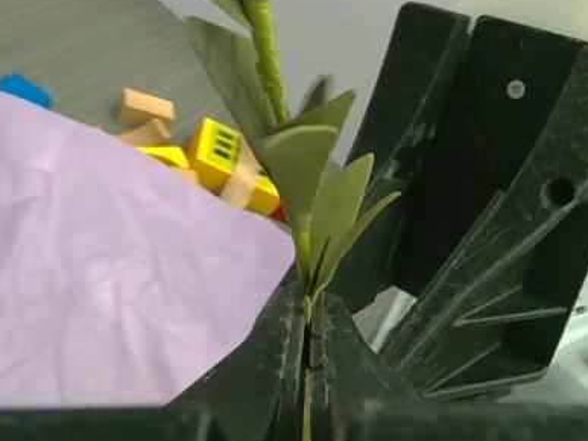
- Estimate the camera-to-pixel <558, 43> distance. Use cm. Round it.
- 19 centimeters.
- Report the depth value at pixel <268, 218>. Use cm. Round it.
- 68 centimeters.
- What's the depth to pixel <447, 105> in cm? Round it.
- 22 centimeters.
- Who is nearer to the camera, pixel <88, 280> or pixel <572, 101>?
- Pixel <572, 101>.
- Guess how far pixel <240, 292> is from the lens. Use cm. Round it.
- 58 centimeters.
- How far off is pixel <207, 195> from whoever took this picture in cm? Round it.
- 62 centimeters.
